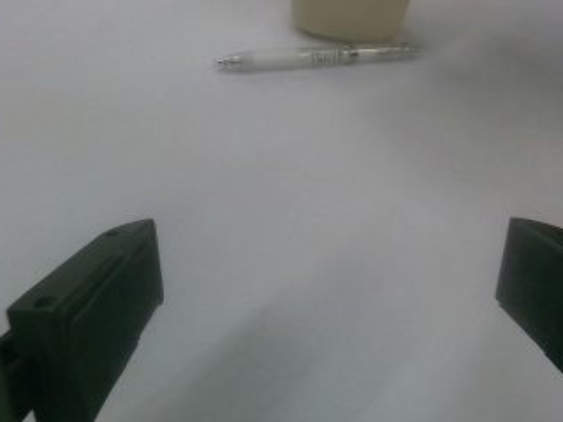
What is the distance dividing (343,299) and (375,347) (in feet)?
0.07

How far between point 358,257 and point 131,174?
0.11 m

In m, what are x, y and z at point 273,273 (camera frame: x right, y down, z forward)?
(-0.003, 0.026, 0.158)

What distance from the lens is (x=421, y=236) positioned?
177mm

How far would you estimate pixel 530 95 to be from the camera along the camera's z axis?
263 millimetres

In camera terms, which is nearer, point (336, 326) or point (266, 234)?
point (336, 326)

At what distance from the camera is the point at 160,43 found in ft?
0.85

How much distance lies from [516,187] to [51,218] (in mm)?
230

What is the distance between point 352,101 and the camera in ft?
0.78

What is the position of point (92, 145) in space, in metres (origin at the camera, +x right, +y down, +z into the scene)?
(-0.095, -0.033, 0.195)

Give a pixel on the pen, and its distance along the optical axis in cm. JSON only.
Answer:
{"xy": [315, 57], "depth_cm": 25.2}

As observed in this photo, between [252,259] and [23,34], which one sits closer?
[252,259]

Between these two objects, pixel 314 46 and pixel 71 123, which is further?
pixel 314 46

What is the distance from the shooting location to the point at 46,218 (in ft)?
0.54

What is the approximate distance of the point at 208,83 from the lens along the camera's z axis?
0.24 metres

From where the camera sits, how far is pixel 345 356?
5.48 inches

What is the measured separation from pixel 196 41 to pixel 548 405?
27.7 centimetres

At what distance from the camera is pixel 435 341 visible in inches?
5.70
